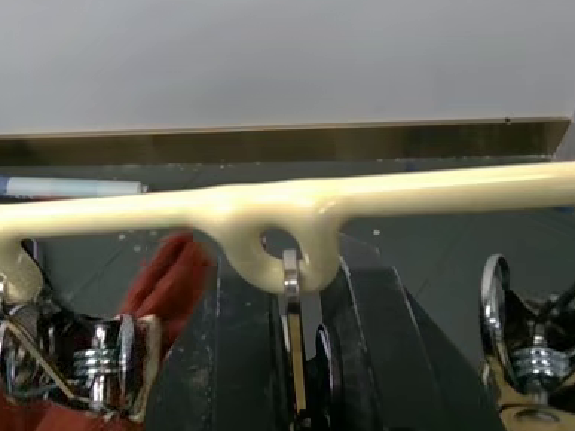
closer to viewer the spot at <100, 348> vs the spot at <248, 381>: The spot at <248, 381>
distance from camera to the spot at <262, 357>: 67 millimeters
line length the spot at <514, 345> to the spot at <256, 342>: 48 millimeters
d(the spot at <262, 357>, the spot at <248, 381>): 4 millimeters
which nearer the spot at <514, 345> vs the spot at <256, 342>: The spot at <256, 342>
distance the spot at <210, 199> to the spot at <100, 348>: 38 millimeters
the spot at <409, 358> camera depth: 68 millimeters
